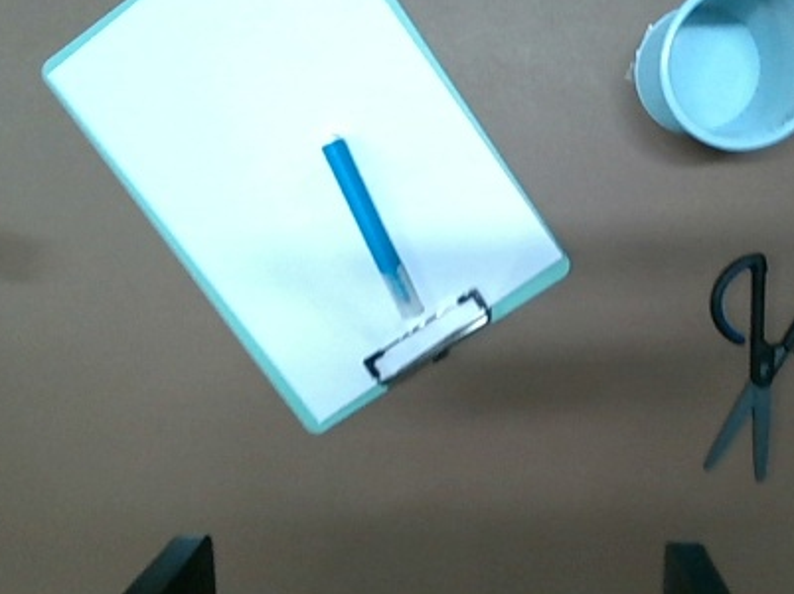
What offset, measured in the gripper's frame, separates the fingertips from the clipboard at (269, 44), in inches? 5.3 to the left / 6.9 up / 14.1 forward
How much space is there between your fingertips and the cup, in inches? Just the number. 16.3
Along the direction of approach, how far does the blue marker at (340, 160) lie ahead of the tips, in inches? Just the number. 13.6
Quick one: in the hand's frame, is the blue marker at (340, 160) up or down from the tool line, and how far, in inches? 3.9 up
